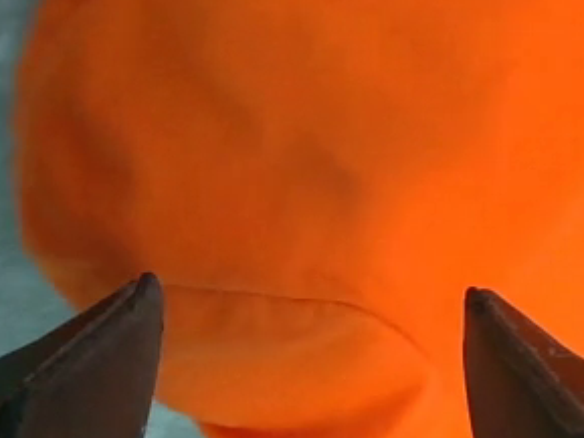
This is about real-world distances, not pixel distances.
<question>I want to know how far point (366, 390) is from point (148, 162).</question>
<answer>10.2 centimetres or so.</answer>
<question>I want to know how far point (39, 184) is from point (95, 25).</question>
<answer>3.5 centimetres or so.</answer>
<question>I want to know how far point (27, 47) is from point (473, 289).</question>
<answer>10.0 centimetres or so.</answer>
